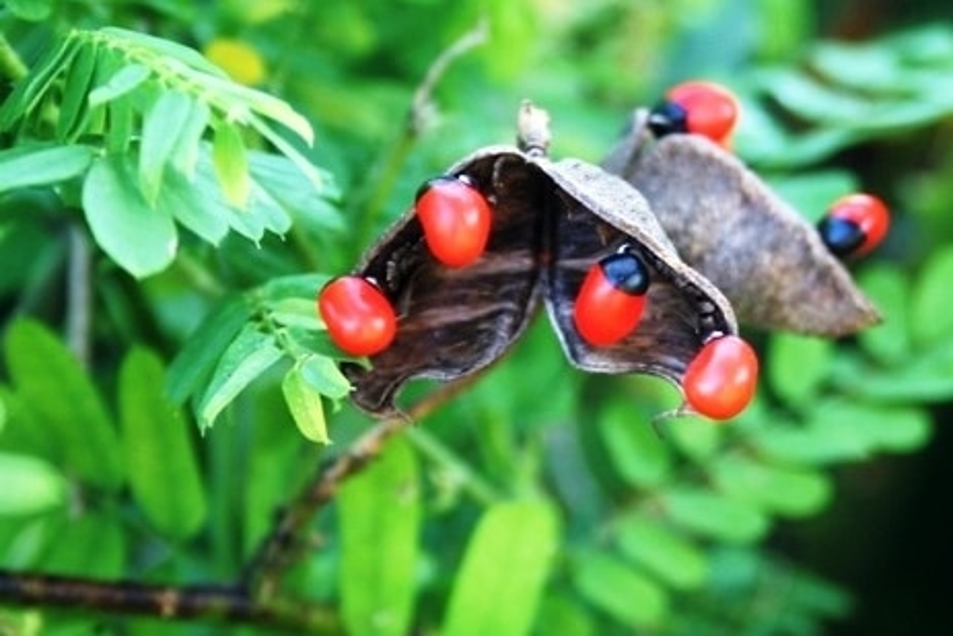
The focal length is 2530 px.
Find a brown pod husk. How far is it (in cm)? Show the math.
Location: (530, 274)
Edge pixels: (344, 365), (674, 254)
Span in pixels = sqrt((674 - 344)^2 + (365 - 254)^2) = 348 px
Actual span: about 2.4 cm
Distance = focal length * actual span / span in pixels = 2530 * 2.4 / 348 = 17.4 cm
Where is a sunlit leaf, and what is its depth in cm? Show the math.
Location: (159, 449)
Edge pixels: (132, 350), (182, 538)
Span in pixels = sqrt((182 - 132)^2 + (538 - 350)^2) = 195 px
Actual span: about 1.7 cm
Distance = focal length * actual span / span in pixels = 2530 * 1.7 / 195 = 22.1 cm
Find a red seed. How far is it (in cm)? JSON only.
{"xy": [612, 299], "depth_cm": 16.8}
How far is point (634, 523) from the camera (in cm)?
26.0
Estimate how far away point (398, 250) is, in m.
0.172
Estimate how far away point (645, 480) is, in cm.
26.6
